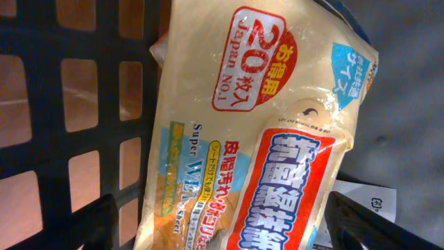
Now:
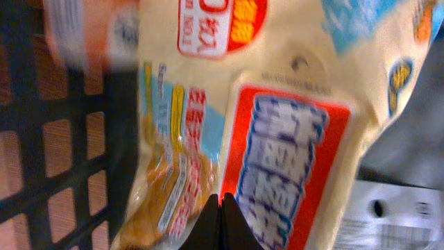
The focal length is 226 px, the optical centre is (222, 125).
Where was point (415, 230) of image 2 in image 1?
out of view
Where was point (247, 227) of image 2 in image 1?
on the gripper
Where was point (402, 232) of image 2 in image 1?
out of view
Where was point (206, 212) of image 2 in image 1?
on the gripper
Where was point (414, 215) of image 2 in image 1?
out of view
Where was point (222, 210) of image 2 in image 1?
on the gripper
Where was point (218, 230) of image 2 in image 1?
on the gripper
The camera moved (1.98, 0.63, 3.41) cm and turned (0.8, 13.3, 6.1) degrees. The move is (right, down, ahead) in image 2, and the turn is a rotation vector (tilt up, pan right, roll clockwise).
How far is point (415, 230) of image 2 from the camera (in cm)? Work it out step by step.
Same point in image 1: out of view, so can't triangulate
Depth: about 13.9 cm
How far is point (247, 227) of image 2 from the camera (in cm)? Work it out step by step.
Same point in image 1: it moves with the camera, so can't triangulate
Depth: about 6.5 cm
